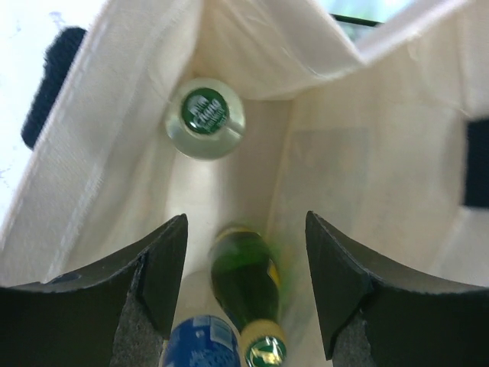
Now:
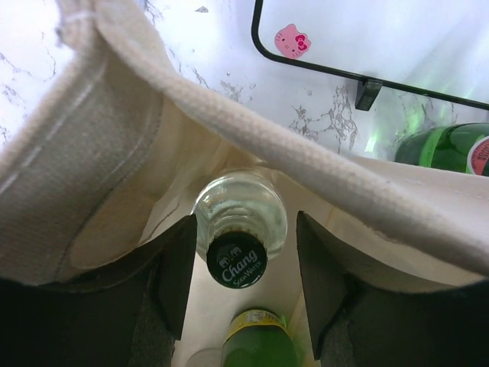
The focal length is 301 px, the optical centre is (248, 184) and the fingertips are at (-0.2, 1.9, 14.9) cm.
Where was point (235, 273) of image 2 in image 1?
[205, 119]
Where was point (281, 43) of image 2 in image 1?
out of view
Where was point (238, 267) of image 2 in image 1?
[205, 112]
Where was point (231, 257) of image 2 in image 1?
[198, 105]
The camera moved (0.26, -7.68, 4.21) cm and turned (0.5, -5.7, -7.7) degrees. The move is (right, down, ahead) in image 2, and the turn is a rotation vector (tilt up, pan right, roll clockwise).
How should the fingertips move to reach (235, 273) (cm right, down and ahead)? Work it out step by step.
Match in image 1: (205, 119)
Lens distortion: small
Corrected for the turn = (205, 119) rotated by (-0.5, 5.7, 7.7) degrees = (244, 119)
Disparity in y = 119 - 273 = -154 px
Pixels from centre = 119 - 184 = -65 px
Depth = (focal length * move down - pixels from centre * move ahead) / disparity = (301 * (-7.68) - (-65) * 4.21) / (-154) = (-2311.68 - (-273.65)) / (-154) = -2038.03 / (-154) = 13.2 cm
Right of the camera = (x - centre x) * depth / focal length = (235 - 248) * 13.2 / 301 = -0.6 cm
Down from the camera = (y - centre y) * depth / focal length = (273 - 184) * 13.2 / 301 = 3.9 cm
Offset = (right, down, depth) - fingertips = (-0.6, 3.9, 13.2) - (-0.2, 1.9, 14.9) = (-0.4, 2.0, -1.7) cm
If I closed now, would that point be between the fingertips? maybe
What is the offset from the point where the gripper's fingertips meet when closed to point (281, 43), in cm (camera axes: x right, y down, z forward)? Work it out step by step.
Match in image 1: out of view, so can't triangulate
Estimated depth ~ 24.8 cm
Right of the camera ~ 2.7 cm
Down from the camera ~ -11.8 cm
Offset = (right, down, depth) - fingertips = (2.7, -11.8, 24.8) - (-0.2, 1.9, 14.9) = (2.9, -13.7, 9.9) cm
If I closed now, would that point be between the fingertips? no
